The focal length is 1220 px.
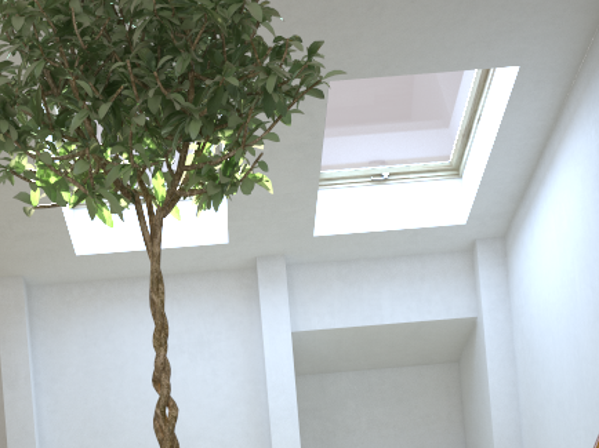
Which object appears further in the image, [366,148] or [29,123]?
[366,148]

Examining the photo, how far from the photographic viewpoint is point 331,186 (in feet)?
27.9

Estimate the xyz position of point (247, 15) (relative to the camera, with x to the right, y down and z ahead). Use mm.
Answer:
(-107, -420, 2537)

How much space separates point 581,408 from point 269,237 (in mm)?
2410

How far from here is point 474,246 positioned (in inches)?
349

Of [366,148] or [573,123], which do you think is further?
[366,148]

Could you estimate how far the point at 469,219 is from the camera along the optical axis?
8.51 meters

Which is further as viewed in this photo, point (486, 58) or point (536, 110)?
point (536, 110)

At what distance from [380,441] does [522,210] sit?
236 centimetres

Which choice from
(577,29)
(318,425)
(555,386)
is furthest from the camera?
(318,425)

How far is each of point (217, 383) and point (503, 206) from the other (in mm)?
2345

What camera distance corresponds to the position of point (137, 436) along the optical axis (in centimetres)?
862

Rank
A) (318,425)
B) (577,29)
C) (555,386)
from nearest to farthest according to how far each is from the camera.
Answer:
(577,29), (555,386), (318,425)

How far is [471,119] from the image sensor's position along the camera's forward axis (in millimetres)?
8040

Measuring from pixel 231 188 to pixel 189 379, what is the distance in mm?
6189

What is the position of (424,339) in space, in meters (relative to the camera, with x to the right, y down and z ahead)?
(0.93, 0.87, 9.19)

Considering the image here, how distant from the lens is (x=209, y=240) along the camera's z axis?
842cm

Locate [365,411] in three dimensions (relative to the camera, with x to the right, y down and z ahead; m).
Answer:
(0.52, 1.48, 9.60)

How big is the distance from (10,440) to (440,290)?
3252 mm

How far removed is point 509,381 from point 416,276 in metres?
1.00

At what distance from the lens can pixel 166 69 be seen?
8.54 feet

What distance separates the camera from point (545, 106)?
733 cm

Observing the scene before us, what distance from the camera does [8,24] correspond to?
2.43 meters
